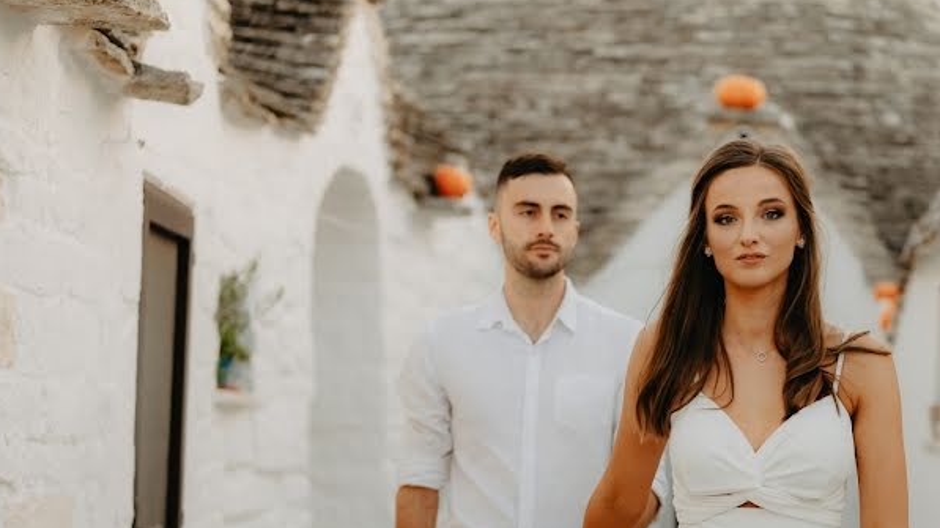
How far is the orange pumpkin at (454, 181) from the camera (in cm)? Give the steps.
Edges: (431, 181), (472, 181)
Physical size ≈ 23.7 cm
Size in pixels = 472 − 431 = 41 px
Focal length ≈ 1640 px
Distance from the camera = focal length × physical size ÷ size in pixels = 1640 × 23.7 ÷ 41 = 948.0 cm
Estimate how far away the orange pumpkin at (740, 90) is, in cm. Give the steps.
Edges: (713, 93), (767, 93)
Physical size ≈ 32.4 cm
Size in pixels = 767 − 713 = 54 px
Distance from the camera = focal length × physical size ÷ size in pixels = 1640 × 32.4 ÷ 54 = 984.0 cm
